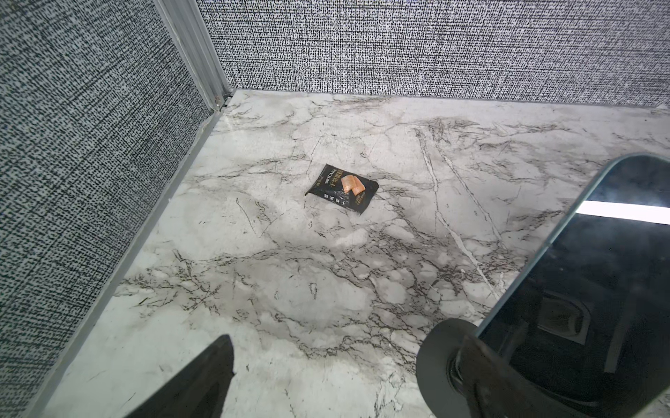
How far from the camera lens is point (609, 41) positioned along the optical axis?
36.5 cm

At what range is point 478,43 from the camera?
383mm

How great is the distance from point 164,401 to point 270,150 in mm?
319

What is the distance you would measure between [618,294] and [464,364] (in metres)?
0.09

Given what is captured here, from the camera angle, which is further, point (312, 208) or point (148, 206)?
point (148, 206)

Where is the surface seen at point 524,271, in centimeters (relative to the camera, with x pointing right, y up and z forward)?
(10.0, -3.1, 12.9)

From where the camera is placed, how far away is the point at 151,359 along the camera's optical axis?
0.684 feet

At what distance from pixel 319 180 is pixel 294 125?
0.14 meters

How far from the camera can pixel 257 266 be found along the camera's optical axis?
25.3cm

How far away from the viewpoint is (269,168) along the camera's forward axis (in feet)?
1.07

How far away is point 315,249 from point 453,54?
1.271ft

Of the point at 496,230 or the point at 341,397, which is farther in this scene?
the point at 496,230

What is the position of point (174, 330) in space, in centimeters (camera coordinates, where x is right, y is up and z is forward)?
(-15.9, -10.4, 22.1)

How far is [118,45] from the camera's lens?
0.30 m

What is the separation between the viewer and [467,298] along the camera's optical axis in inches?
9.18

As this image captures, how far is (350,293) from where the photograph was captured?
237 millimetres

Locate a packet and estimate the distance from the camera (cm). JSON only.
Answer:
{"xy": [342, 188], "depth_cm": 28.1}

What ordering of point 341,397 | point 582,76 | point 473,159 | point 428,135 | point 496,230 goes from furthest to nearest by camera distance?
point 582,76 > point 428,135 > point 473,159 > point 496,230 > point 341,397
